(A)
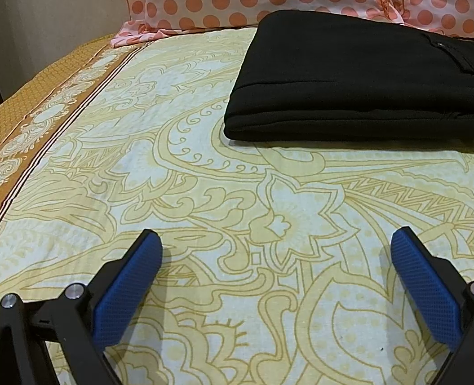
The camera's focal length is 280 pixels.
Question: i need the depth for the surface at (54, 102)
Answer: Maybe 27.5 centimetres.

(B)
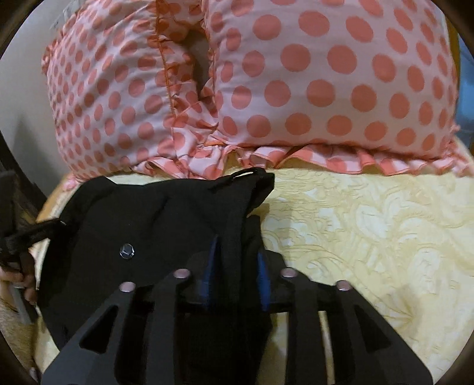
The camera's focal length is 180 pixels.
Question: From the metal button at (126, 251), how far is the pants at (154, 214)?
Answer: Looks like 4.3 centimetres.

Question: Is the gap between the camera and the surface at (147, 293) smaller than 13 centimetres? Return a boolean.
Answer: True

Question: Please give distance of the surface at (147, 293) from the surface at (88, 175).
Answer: It's about 40.4 centimetres.

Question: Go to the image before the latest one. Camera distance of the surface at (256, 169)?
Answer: The surface at (256, 169) sits about 15.6 centimetres away.

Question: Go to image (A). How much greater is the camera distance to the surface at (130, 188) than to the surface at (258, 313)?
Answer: About 5.3 centimetres further away.

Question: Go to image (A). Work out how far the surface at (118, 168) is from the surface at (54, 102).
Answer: That's roughly 20.4 centimetres.

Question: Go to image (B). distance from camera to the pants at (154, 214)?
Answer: Close to 15.4 centimetres.

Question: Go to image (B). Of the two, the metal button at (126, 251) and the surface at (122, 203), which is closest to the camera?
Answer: The nearer one is the metal button at (126, 251).

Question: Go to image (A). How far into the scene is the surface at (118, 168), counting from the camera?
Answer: 16.9 centimetres.

